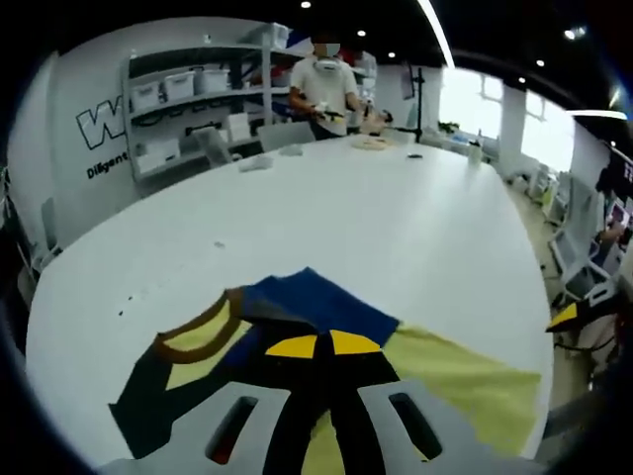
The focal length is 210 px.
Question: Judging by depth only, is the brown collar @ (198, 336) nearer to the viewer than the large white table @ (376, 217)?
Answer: Yes.

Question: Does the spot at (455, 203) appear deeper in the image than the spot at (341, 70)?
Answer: No.

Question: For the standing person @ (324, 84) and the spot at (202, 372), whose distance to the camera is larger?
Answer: The standing person @ (324, 84).

